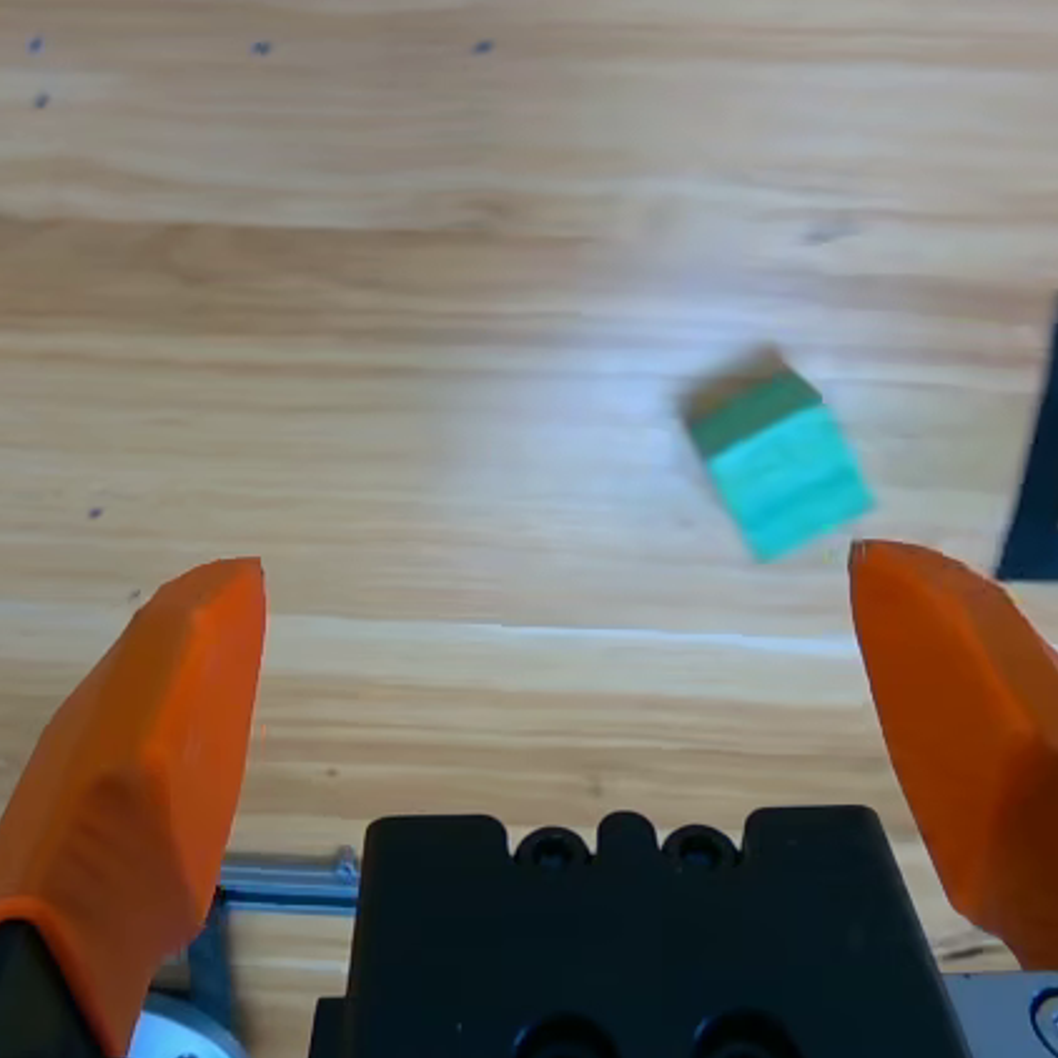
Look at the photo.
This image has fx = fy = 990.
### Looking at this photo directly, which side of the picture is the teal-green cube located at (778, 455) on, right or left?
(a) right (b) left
a

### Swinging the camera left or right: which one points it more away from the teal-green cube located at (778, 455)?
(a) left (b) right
a

